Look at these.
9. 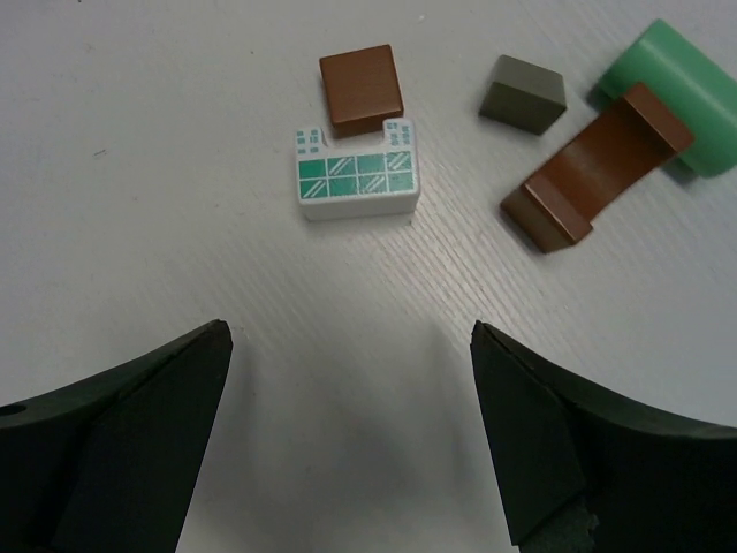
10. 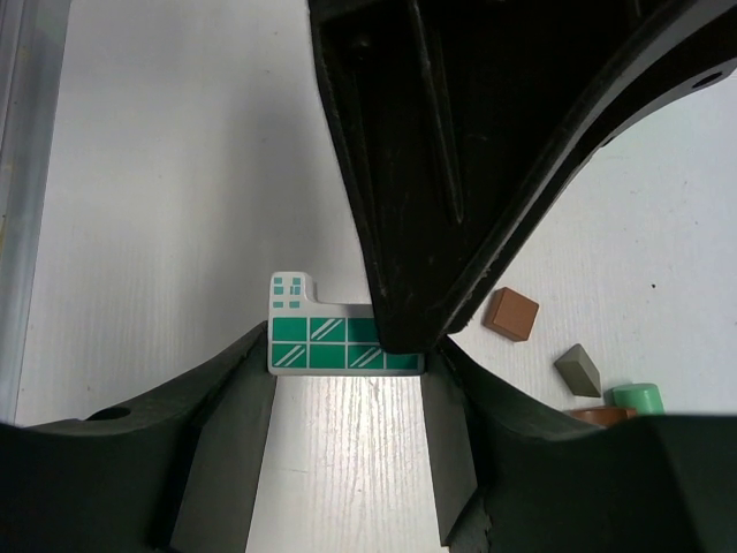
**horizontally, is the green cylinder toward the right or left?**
right

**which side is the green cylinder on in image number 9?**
right

